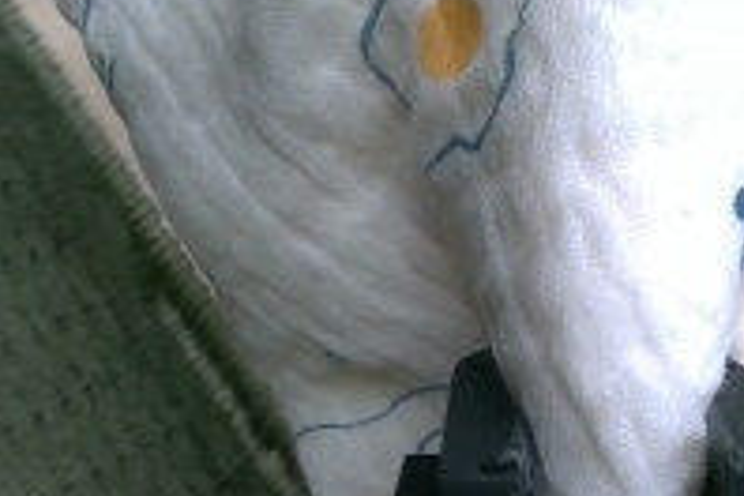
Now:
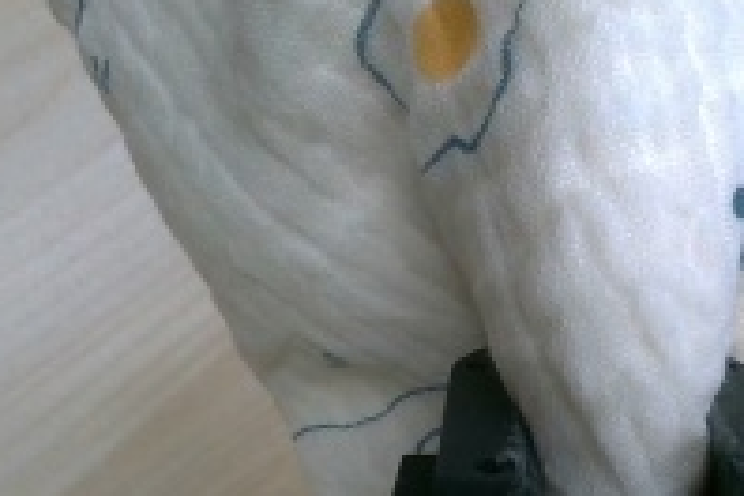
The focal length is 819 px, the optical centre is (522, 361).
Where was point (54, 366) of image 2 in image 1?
hidden
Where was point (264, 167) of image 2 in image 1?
moved
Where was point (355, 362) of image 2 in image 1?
moved
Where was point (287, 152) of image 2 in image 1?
moved
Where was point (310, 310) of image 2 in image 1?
moved
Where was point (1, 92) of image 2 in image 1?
hidden
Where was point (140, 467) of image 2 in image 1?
hidden
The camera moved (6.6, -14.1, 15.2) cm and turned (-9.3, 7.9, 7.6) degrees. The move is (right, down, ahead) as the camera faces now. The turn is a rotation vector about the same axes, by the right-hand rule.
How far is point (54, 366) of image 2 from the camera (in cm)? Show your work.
In image 1: hidden, so can't triangulate
Estimated depth ≈ 20.4 cm
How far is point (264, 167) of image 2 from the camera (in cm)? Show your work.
In image 1: it moved, so can't triangulate
Estimated depth ≈ 9.2 cm
